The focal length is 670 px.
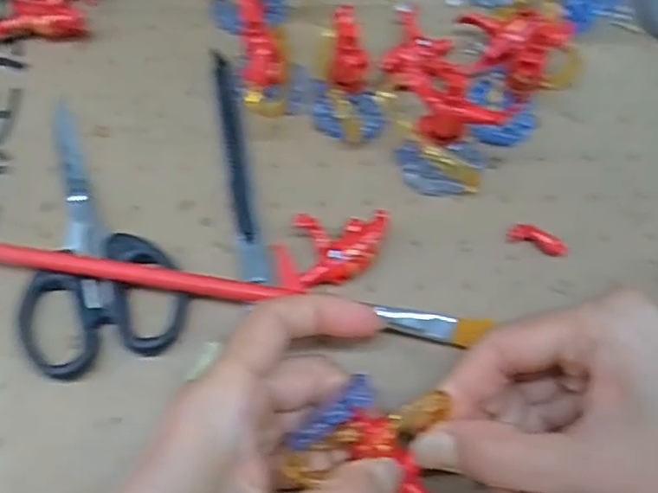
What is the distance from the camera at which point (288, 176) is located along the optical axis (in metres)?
0.296

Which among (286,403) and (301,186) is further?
(301,186)

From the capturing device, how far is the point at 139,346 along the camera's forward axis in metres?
0.262

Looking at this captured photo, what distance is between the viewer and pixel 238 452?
7.88 inches

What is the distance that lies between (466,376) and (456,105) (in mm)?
107

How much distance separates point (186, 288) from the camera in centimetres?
27.1

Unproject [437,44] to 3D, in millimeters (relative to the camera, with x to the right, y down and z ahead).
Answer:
(52, -96, 318)

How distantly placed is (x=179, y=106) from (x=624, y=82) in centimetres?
21.1

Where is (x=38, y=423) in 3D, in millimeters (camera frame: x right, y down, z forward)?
(-111, 68, 255)

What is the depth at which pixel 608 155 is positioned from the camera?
11.95 inches

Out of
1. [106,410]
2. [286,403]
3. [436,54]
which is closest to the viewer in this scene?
[286,403]

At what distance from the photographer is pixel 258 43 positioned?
0.923 ft

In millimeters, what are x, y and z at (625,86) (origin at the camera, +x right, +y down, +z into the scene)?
(140, -76, 317)

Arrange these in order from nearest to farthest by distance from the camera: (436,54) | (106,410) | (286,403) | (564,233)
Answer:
(286,403) → (106,410) → (564,233) → (436,54)

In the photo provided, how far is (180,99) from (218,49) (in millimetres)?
33

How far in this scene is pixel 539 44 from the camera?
0.272m

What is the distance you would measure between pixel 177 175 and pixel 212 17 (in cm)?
8.8

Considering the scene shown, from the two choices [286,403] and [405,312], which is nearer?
[286,403]

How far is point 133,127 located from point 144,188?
0.034 meters

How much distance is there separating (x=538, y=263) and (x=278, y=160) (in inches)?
4.75

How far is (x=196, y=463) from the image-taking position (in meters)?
0.193

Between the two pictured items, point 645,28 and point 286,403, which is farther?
point 645,28

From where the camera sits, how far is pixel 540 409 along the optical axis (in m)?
0.242
